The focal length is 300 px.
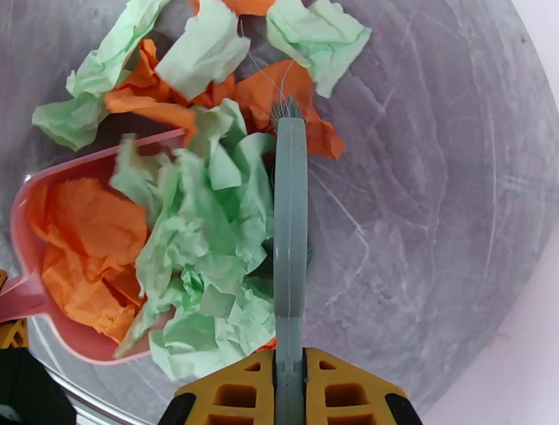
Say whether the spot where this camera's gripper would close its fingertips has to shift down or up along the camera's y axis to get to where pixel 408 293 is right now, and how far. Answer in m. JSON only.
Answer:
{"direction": "down", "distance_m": 0.030}

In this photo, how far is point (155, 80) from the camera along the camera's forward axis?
0.145 metres

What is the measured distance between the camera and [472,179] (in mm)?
256

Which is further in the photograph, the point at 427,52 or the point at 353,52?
the point at 427,52

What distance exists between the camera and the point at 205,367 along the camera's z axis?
16.7 cm

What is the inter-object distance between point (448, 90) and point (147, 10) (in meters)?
0.253

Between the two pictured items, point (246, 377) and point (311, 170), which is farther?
point (311, 170)

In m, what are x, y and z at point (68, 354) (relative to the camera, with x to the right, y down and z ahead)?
(-0.198, 0.127, 0.181)

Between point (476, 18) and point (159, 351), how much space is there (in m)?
0.427

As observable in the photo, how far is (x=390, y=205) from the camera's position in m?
0.231

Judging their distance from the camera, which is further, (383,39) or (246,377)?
(383,39)

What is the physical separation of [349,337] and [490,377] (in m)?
0.389

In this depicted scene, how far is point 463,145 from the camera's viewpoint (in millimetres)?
242

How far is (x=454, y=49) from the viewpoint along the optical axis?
214 mm

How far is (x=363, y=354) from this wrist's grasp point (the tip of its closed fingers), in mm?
217

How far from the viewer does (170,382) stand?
21.6cm

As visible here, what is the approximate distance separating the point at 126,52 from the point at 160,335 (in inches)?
6.91

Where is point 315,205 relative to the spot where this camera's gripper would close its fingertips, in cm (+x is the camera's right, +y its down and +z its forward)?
(1.8, -5.5, 12.1)

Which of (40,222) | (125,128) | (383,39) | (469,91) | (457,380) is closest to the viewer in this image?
(40,222)

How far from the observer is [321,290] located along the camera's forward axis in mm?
232

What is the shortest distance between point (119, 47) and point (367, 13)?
0.181 meters

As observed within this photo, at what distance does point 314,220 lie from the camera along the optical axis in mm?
214

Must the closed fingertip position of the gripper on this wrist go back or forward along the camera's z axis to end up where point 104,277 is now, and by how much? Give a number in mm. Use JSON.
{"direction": "forward", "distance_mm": 55}

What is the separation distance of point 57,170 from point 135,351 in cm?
12.7

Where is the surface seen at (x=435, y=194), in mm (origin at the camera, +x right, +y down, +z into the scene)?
(135, -17, 244)

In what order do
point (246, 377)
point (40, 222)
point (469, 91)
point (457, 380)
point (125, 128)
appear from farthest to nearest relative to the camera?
point (457, 380) > point (469, 91) > point (125, 128) > point (40, 222) > point (246, 377)

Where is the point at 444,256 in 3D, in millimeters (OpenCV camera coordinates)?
(162, 45, 269)
